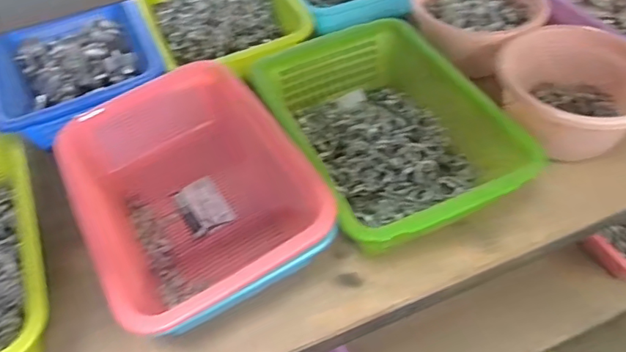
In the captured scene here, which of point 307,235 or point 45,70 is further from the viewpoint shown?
point 45,70

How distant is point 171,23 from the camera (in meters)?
0.678

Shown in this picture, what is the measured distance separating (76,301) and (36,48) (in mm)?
375

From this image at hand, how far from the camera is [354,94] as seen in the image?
0.640m

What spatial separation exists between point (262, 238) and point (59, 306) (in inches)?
7.59

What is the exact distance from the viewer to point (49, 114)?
553 mm

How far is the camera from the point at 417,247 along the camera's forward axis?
52.4 centimetres

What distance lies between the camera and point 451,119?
571 millimetres

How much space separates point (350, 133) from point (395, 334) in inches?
16.27

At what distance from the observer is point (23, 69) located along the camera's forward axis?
645 mm

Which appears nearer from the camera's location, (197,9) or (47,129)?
(47,129)

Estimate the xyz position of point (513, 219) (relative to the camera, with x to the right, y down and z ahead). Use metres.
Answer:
(0.200, 0.042, 0.549)

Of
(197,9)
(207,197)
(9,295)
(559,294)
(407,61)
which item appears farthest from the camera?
(559,294)

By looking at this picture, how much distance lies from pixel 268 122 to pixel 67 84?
295 mm

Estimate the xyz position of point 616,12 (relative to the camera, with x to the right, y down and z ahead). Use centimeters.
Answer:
(37.9, -20.5, 67.9)

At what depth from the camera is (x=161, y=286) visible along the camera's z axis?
0.479 meters

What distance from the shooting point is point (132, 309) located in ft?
1.311

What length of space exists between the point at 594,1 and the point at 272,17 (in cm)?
41.4

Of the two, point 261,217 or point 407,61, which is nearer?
point 261,217

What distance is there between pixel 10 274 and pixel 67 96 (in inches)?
10.34

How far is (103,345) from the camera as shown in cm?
45.3

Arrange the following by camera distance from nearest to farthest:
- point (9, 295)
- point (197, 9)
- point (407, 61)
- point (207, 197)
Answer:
point (9, 295) → point (207, 197) → point (407, 61) → point (197, 9)

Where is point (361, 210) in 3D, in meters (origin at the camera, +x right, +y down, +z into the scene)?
(0.046, 0.033, 0.527)
